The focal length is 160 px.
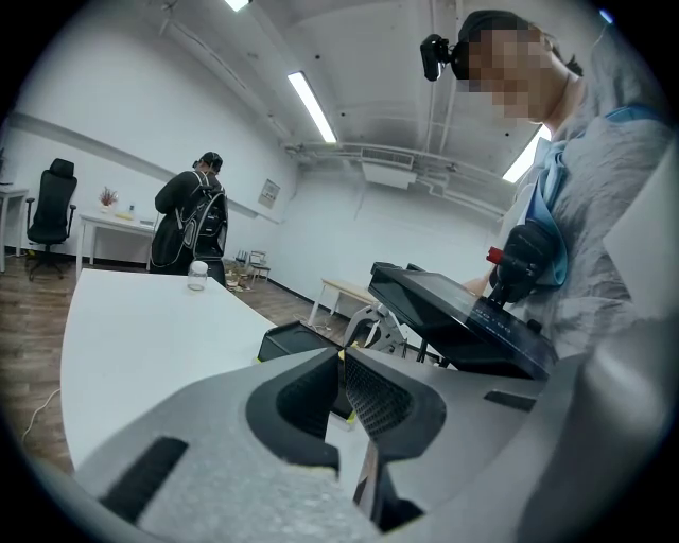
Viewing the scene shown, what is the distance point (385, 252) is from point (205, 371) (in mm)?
2907

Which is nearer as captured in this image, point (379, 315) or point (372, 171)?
point (379, 315)

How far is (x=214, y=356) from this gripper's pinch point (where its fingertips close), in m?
0.372

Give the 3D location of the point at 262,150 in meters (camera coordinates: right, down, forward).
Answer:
(-1.451, -2.275, 2.421)

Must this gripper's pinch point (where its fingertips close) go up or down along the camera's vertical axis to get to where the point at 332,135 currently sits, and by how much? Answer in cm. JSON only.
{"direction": "up", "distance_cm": 202.2}

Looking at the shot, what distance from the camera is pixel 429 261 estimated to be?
8.564 ft

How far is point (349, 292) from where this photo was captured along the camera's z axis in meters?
2.152

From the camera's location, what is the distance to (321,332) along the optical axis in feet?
7.236

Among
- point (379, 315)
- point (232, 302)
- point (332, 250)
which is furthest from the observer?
point (332, 250)

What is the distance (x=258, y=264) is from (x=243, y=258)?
369mm

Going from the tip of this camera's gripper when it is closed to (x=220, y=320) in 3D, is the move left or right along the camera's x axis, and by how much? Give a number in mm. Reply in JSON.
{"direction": "left", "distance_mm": 387}

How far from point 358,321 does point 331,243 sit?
295.5 centimetres

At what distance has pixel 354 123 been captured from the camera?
7.007 ft

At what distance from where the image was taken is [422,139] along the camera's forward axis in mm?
1969

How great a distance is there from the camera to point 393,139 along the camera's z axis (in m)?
2.235

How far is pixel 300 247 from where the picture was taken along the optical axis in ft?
11.218

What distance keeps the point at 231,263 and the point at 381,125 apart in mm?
3595

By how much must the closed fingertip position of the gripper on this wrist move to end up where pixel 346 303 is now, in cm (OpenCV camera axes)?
(11.7, 58.9, 297.5)

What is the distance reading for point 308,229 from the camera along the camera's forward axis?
3.394m

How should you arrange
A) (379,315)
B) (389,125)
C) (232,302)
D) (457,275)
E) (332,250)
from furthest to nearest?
(332,250)
(457,275)
(389,125)
(232,302)
(379,315)

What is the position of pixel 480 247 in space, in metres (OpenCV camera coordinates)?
(2.493, -0.417, 2.313)

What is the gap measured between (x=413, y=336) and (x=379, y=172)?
299.6cm

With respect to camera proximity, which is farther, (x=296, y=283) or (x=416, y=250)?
(x=296, y=283)

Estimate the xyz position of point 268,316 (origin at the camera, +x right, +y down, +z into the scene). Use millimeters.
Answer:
(-986, 635, 2080)

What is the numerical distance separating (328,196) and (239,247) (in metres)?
2.154

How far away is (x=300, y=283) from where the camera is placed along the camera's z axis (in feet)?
11.045

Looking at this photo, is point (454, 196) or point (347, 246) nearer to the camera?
point (454, 196)
